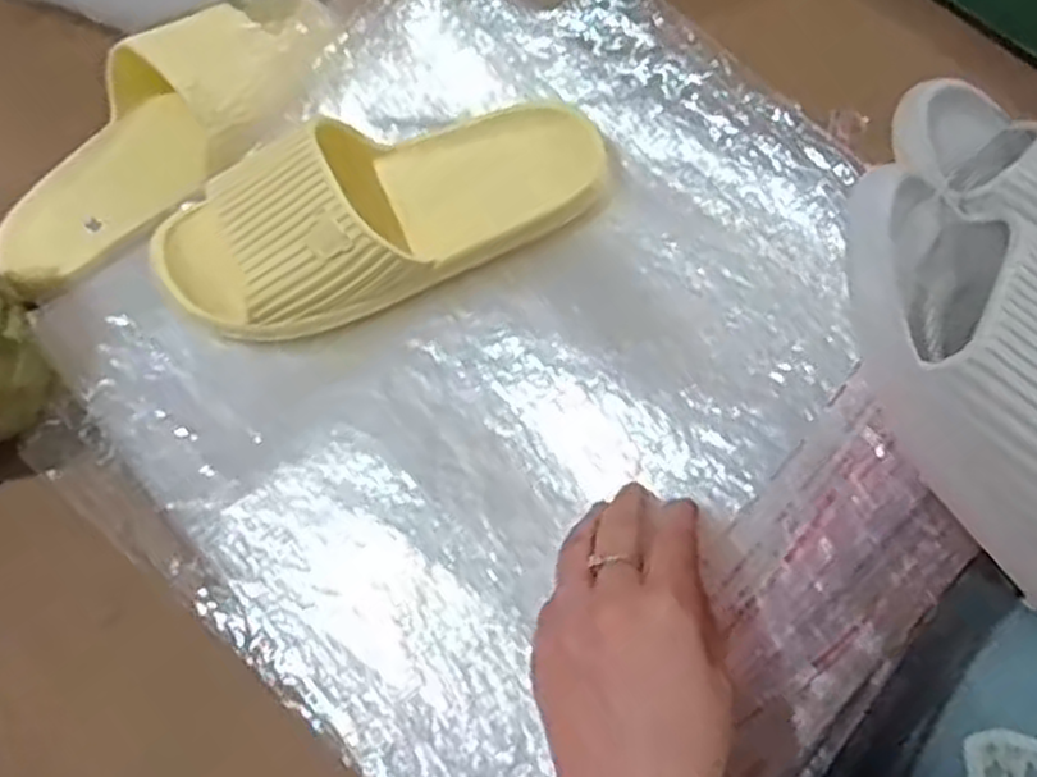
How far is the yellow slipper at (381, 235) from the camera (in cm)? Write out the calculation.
Edges: (173, 299), (576, 110)
True size across the line of sight: about 23.9 cm
Size in the image = sqrt((576 - 173)^2 + (299 - 110)^2) = 445 px
Focal length: about 960 px
Depth = focal length * true size / size in the image = 960 * 23.9 / 445 = 51.6 cm
